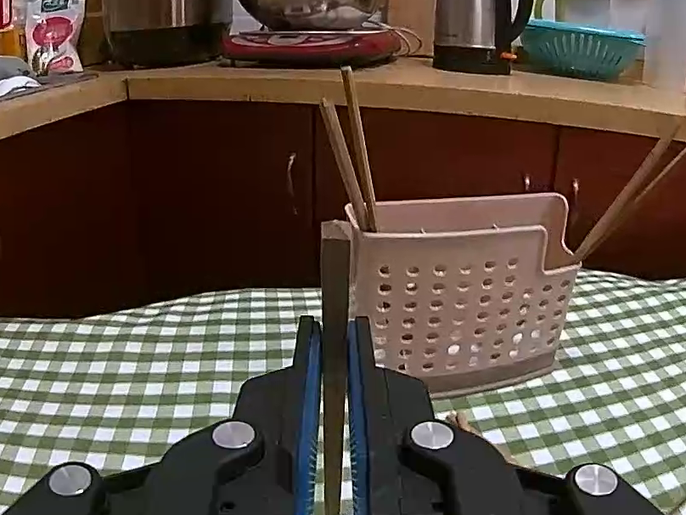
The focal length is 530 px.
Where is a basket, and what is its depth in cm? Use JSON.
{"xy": [463, 286], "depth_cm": 36.6}
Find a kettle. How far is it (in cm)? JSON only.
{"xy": [478, 25], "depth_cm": 87.7}
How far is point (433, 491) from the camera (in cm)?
6.7
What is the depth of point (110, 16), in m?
0.952
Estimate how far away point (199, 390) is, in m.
0.401
